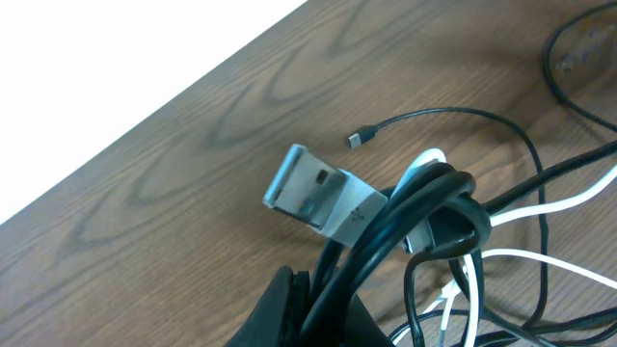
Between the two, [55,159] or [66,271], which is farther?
[55,159]

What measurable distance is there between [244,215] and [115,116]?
221 mm

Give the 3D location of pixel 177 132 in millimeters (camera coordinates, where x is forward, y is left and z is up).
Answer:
(401, 171, 53)

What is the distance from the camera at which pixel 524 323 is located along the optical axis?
249 mm

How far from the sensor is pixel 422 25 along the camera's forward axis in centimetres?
38.8

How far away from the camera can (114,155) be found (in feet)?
1.337

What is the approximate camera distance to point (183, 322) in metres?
0.304

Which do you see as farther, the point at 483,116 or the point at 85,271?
the point at 85,271

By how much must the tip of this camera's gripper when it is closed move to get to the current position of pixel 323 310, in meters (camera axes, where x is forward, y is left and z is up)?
(-0.027, -0.004, 0.004)

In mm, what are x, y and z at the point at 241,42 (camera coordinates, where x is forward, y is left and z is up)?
(433, 96, 182)

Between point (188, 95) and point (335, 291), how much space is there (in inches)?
16.24

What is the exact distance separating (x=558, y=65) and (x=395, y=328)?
32.0 cm

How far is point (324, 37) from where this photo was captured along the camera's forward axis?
16.26 inches

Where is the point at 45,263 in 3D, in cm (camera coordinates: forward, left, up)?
(36.3, 31.1, -10.5)

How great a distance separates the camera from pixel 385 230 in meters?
0.072

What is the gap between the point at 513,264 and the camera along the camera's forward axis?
0.267 m

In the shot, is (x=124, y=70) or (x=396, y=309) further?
(x=124, y=70)

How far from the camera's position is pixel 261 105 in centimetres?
39.0

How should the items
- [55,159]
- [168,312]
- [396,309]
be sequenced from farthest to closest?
[55,159] > [168,312] > [396,309]

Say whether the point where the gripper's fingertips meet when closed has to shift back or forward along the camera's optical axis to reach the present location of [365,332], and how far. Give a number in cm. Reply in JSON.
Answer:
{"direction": "back", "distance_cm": 3.6}

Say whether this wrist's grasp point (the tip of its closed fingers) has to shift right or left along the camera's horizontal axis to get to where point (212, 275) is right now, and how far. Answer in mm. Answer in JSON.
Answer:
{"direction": "left", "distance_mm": 99}

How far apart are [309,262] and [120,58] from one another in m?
0.309

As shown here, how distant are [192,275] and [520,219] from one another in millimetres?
320

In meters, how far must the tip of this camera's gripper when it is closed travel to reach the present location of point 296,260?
0.217

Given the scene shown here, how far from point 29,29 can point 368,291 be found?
39.3cm

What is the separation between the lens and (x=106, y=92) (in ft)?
1.208

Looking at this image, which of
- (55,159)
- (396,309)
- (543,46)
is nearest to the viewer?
(396,309)
